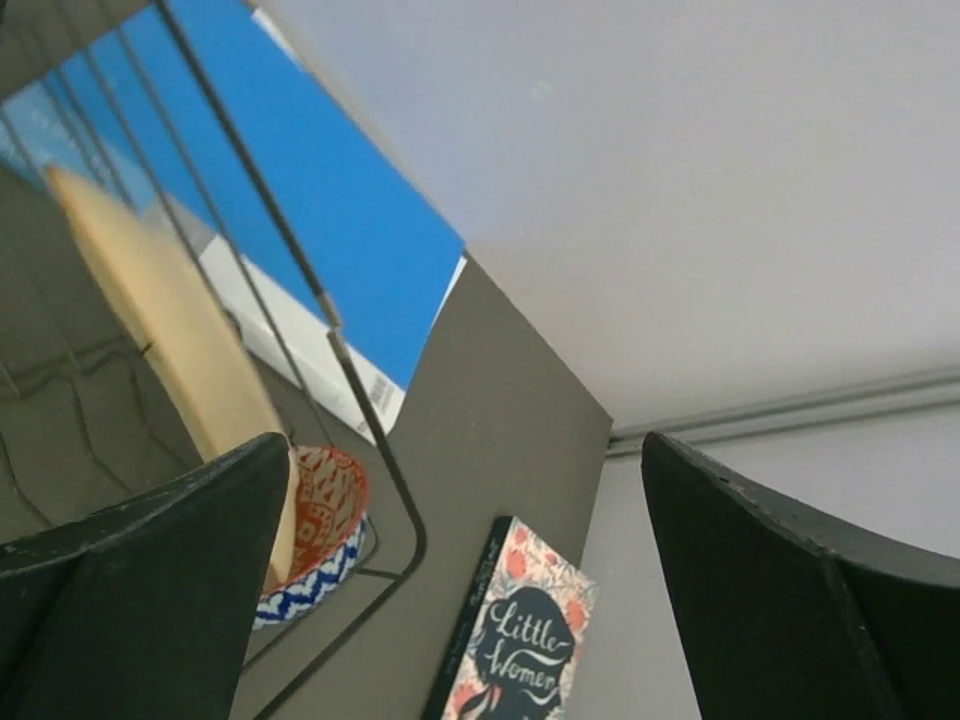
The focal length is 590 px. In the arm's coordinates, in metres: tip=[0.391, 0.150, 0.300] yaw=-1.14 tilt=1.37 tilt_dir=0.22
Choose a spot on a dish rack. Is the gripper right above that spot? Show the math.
Dish rack: at (92, 428)
Spot straight below the gripper: (108, 536)
Offset right in the image ≈ -0.022 m
Offset up in the image ≈ 0.058 m
Image right, in the arm's axes = (cos(yaw), sin(yaw)) = (cos(-1.14), sin(-1.14)) = (0.418, -0.909)
Image up, in the arm's axes = (-sin(yaw), cos(yaw)) = (0.909, 0.418)
Move = offset right * image right + offset up * image up = -0.022 * (0.418, -0.909) + 0.058 * (0.909, 0.418) = (0.044, 0.044) m
Goal = tip + move = (0.391, 0.150) + (0.044, 0.044) = (0.435, 0.194) m
Distance to move = sqrt(0.044^2 + 0.044^2) = 0.062 m
Lined up (within 0.02 m)? 0.062 >= 0.02, so no
